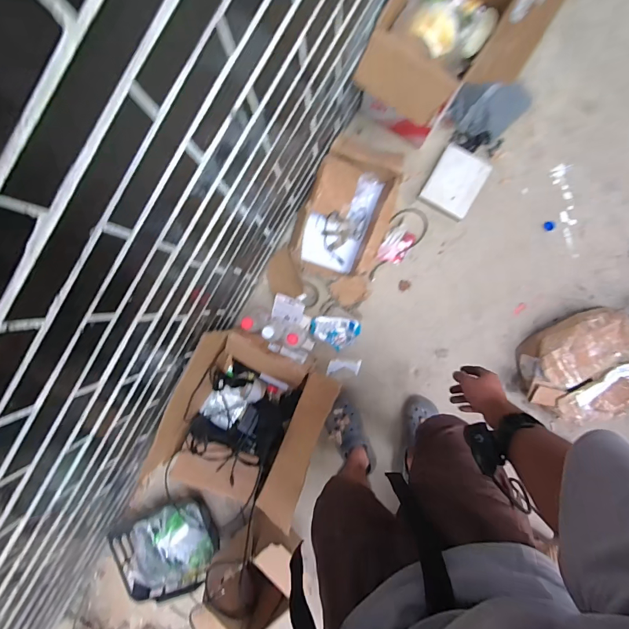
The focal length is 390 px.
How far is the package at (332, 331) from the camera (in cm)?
123.6
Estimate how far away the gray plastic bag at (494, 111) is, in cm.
114.7
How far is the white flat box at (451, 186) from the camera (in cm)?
119.3
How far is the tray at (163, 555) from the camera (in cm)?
117.4
